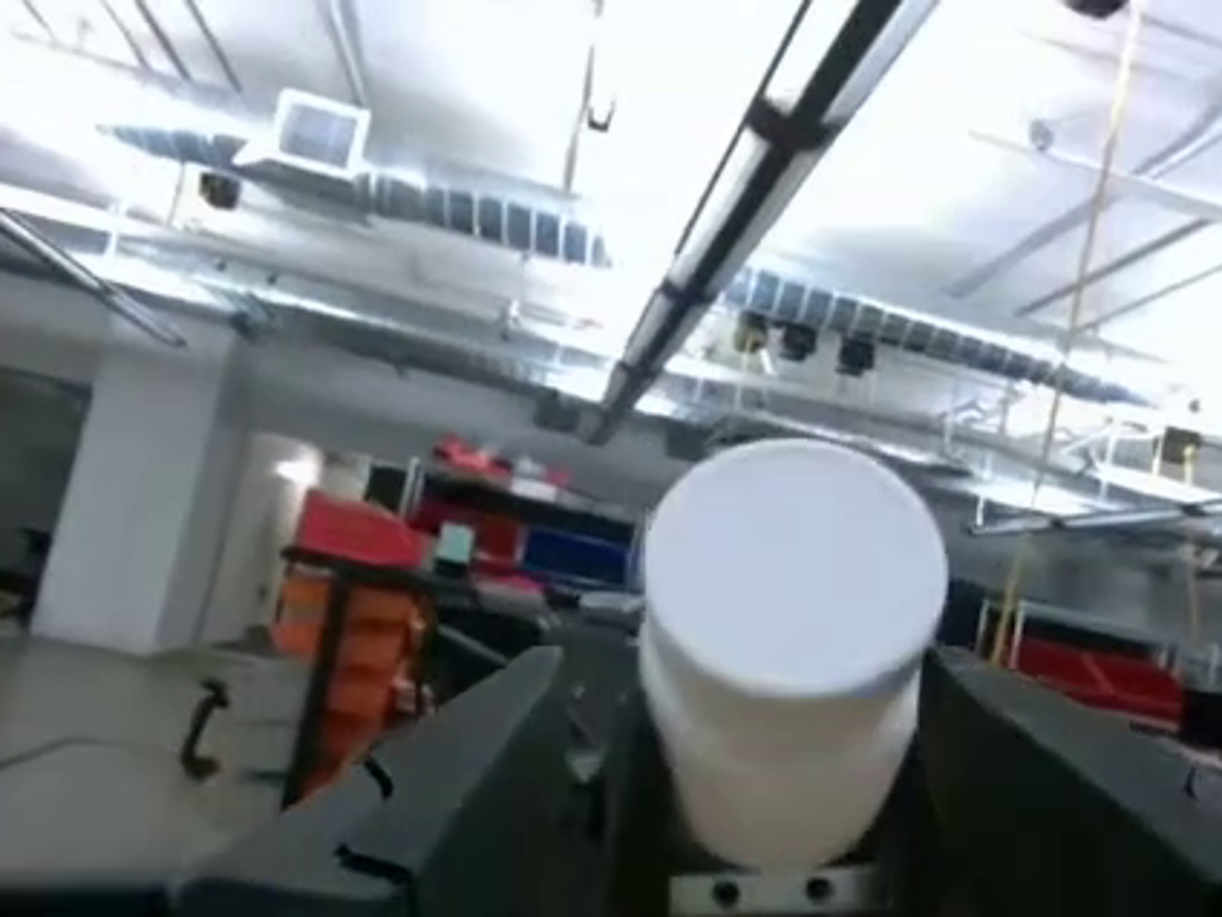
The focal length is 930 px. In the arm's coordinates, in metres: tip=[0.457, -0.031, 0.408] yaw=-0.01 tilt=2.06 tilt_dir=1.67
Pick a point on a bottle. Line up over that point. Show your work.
Bottle: pixel (791, 679)
Going straight down, the gripper lands at: (741, 685)
Offset right in the picture ≈ 0.005 m
Offset up in the picture ≈ -0.006 m
Picture right, in the arm's axes = (cos(yaw), sin(yaw)) = (cos(-0.01), sin(-0.01)) = (1.000, -0.010)
Picture up, in the arm's axes = (-sin(yaw), cos(yaw)) = (0.010, 1.000)
Move = offset right × picture right + offset up × picture up = 0.005 × (1.000, -0.010) + (-0.006) × (0.010, 1.000) = (0.005, -0.006) m
Goal = tip + move = (0.457, -0.031) + (0.005, -0.006) = (0.462, -0.037) m
Distance to move = √(0.005² + (-0.006)²) = 0.008 m
Lined up before the move (within 0.02 m)? 0.008 < 0.02, so yes
